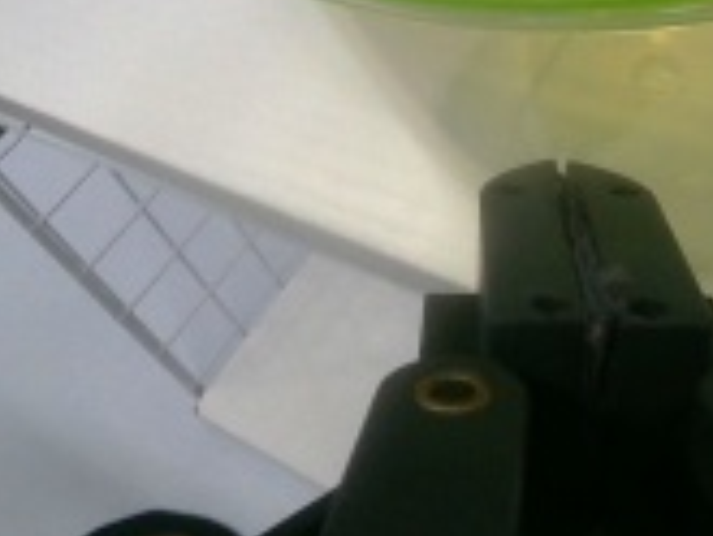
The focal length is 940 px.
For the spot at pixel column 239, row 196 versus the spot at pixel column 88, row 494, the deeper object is the spot at pixel column 88, row 494.
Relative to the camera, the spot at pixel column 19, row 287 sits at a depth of 46 cm.
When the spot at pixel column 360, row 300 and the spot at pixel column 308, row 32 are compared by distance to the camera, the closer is the spot at pixel column 308, row 32.
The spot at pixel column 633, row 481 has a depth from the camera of 8 cm.
